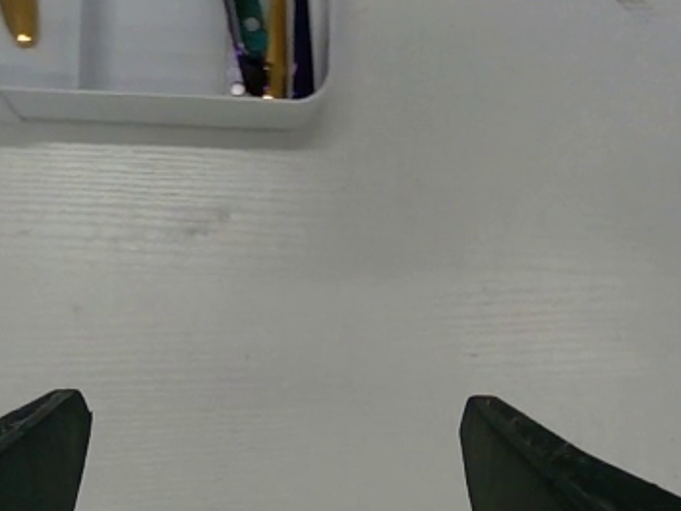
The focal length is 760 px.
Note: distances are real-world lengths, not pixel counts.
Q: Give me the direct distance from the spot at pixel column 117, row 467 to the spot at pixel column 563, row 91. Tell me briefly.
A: Roughly 0.266 meters.
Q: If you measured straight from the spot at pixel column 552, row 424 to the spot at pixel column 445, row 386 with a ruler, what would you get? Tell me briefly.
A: Just about 0.053 meters.
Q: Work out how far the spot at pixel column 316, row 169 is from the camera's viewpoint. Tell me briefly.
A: Roughly 0.345 meters.
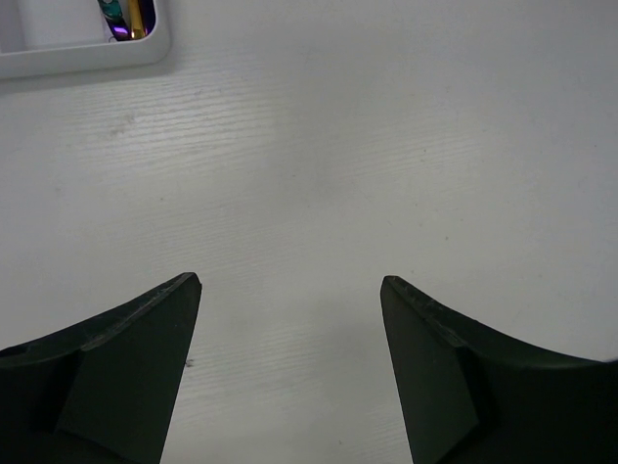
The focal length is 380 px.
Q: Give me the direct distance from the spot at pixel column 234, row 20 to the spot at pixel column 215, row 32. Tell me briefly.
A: Roughly 0.017 meters.
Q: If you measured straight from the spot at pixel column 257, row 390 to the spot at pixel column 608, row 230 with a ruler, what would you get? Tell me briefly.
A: Just about 0.330 meters.
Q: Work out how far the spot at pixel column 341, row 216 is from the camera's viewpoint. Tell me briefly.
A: Roughly 0.305 meters.
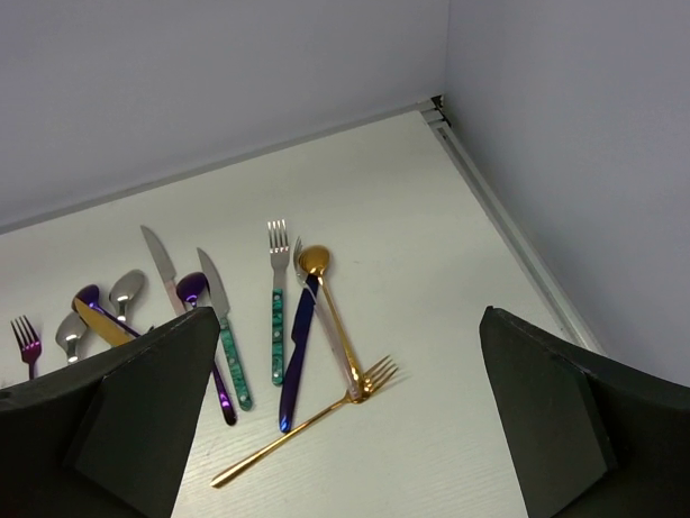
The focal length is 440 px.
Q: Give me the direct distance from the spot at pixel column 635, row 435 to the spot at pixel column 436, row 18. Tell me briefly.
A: Roughly 0.658 meters.
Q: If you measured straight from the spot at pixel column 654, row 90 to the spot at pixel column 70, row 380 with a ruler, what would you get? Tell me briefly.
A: Just about 0.401 meters.
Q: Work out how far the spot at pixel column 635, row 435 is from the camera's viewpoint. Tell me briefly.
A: Roughly 0.067 meters.
